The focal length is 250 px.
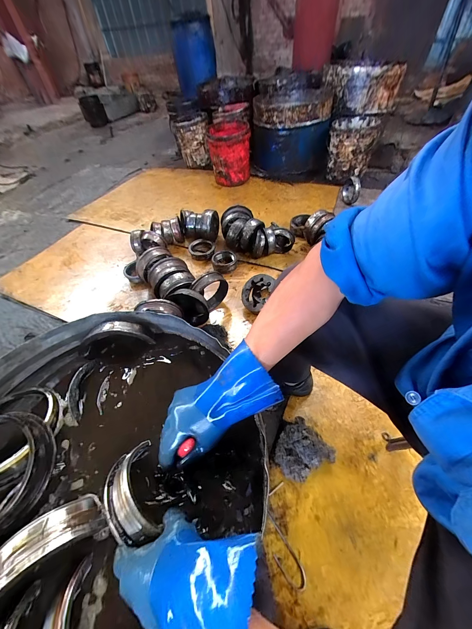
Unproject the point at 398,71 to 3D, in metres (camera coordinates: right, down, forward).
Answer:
(1.027, -1.540, 1.594)

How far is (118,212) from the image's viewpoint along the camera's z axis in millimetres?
1977

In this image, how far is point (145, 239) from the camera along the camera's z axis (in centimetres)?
143.0

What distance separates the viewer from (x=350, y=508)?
65.5cm

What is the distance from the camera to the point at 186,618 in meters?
0.235

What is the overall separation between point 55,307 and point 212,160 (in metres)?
1.695

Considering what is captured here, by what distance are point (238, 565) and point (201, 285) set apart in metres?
0.861

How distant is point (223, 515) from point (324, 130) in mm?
2402

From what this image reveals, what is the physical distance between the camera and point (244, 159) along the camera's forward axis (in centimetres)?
209.8

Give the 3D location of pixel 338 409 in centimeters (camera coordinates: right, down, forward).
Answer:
(33.0, 30.8, 81.4)

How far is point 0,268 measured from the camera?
57.57 inches

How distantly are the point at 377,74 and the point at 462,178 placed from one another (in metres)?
2.134

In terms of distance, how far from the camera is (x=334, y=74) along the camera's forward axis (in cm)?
178.3

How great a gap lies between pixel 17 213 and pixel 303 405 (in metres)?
2.573

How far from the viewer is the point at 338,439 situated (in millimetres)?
753

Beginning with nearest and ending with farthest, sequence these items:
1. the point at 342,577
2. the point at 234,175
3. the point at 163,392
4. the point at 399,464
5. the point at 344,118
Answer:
the point at 163,392 < the point at 342,577 < the point at 399,464 < the point at 344,118 < the point at 234,175

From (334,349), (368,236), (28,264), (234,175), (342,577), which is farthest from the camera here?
(234,175)

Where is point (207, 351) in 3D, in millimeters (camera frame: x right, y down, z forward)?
(-64, 83, 559)

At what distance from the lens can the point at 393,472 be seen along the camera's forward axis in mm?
694

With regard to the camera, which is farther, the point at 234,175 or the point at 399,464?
the point at 234,175

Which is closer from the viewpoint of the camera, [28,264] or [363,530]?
[363,530]

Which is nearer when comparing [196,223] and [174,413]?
[174,413]

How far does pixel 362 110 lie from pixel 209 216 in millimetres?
1295
